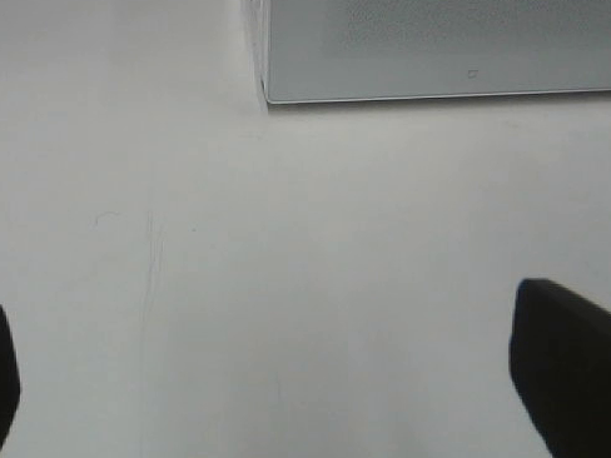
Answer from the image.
With the gripper as reference, the microwave at (374, 4) sits to the right.
In end-effector coordinates, the vertical delta from the gripper's pointing axis to the microwave at (374, 4) is 3.3 cm up.
Measured along the approach axis, the fingertips are short of the microwave at (374, 4) by 38.9 cm.
